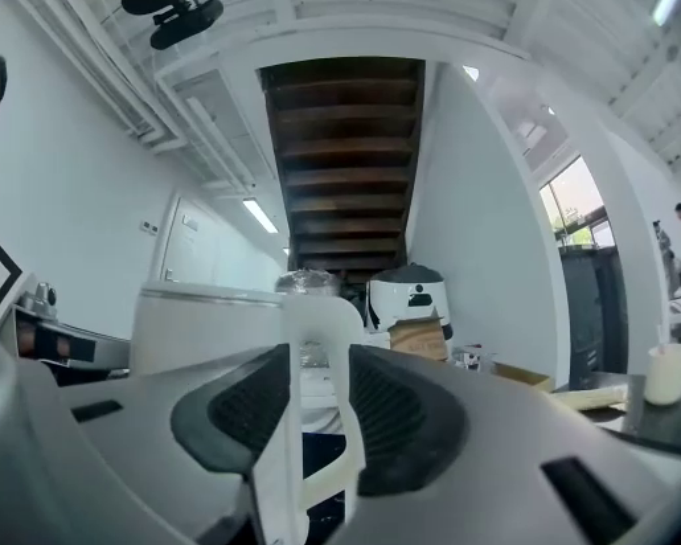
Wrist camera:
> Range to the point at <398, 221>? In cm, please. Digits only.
215.2
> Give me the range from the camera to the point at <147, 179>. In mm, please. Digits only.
1413
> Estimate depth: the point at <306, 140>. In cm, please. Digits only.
156.2
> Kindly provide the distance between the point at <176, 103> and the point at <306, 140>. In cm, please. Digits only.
123.9
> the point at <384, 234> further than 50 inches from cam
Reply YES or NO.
YES
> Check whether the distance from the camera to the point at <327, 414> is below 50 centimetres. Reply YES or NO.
NO
